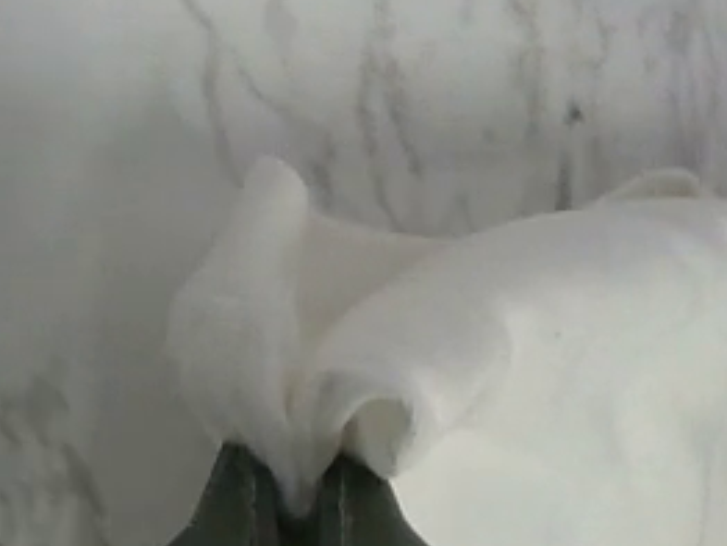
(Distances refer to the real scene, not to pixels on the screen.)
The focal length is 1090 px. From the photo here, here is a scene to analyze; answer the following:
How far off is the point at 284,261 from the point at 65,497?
5.1cm

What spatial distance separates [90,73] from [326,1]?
54 millimetres

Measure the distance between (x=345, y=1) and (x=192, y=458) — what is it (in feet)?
0.286

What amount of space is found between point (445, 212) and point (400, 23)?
42 millimetres

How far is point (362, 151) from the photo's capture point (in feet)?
0.690

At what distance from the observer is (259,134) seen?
188 mm

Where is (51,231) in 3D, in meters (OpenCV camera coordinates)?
(-0.046, -0.006, 0.157)

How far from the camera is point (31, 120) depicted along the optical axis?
15.3 centimetres

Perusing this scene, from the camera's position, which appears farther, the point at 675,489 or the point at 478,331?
the point at 675,489

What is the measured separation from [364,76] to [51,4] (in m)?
0.071

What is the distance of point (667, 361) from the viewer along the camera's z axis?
0.777ft

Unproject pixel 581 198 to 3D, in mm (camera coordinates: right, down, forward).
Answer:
(55, -19, 281)

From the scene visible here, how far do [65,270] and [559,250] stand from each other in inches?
3.58

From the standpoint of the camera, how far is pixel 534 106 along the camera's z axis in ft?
0.843

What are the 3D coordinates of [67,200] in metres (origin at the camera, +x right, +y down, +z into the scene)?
(-0.044, -0.011, 0.159)

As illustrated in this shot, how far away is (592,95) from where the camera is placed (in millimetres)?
278

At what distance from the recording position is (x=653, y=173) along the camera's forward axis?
11.33 inches

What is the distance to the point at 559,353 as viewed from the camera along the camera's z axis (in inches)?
7.88

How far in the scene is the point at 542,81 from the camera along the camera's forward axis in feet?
0.845
